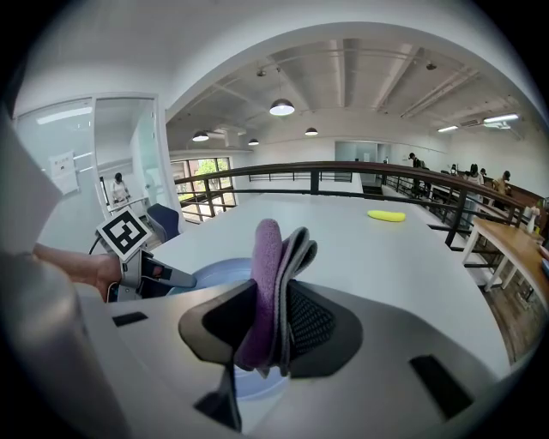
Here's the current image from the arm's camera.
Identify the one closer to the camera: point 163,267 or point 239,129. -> point 163,267
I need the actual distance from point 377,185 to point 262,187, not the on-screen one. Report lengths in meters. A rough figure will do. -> ~6.1 m
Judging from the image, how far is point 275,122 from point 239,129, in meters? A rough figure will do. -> ~2.1 m
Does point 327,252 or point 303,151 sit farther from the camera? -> point 303,151
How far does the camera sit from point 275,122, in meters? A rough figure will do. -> ~5.5 m
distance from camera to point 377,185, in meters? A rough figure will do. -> ~5.4 m
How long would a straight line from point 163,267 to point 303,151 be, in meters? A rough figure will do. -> ~6.8 m
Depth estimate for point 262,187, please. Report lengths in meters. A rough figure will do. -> ~7.1 m
